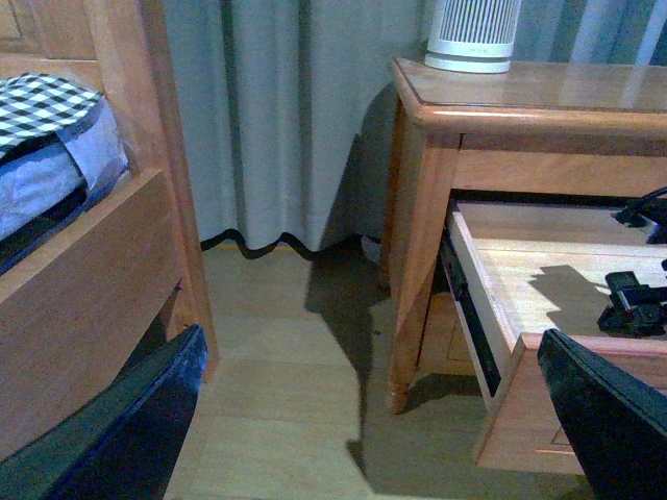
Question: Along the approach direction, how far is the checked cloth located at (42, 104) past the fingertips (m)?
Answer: 0.297 meters

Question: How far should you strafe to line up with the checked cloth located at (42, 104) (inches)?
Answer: left by 10.2 inches

